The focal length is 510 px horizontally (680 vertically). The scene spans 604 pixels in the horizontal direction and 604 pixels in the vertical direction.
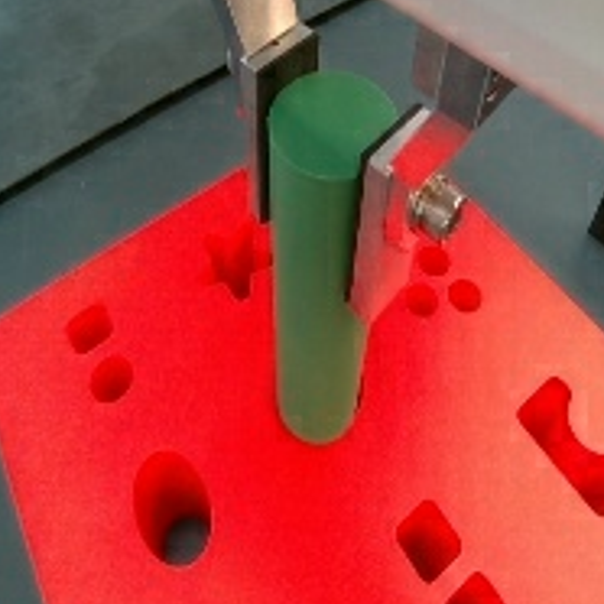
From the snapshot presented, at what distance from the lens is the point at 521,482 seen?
18.8cm

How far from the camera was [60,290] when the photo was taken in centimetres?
23.4

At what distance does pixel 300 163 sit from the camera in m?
0.120

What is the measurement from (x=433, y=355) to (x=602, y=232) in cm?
16.8

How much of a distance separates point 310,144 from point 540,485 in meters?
0.134

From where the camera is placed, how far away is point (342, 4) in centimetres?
46.9

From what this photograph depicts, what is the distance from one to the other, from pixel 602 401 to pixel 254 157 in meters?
0.160

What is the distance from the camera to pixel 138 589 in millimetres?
169

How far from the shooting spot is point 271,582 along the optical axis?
171 millimetres

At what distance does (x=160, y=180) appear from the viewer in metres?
0.350

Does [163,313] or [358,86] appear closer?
[358,86]

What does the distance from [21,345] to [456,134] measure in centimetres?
19.4

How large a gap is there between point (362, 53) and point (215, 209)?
0.751 feet

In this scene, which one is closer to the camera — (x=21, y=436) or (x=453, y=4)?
(x=453, y=4)

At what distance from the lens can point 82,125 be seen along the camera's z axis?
1.180 feet

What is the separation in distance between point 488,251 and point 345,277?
0.130 meters

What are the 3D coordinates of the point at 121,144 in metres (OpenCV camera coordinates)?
(-0.131, -0.085, 0.371)

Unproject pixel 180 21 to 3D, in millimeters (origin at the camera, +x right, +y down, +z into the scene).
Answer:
(-91, -158, 387)

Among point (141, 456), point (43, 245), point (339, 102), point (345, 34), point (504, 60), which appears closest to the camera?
point (504, 60)

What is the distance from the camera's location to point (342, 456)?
193 millimetres

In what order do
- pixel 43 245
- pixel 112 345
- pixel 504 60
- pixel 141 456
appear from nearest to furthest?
pixel 504 60
pixel 141 456
pixel 112 345
pixel 43 245

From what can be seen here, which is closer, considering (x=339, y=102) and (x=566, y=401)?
(x=339, y=102)

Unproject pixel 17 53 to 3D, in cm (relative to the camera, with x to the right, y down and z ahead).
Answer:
(-18.9, -12.4, 34.0)
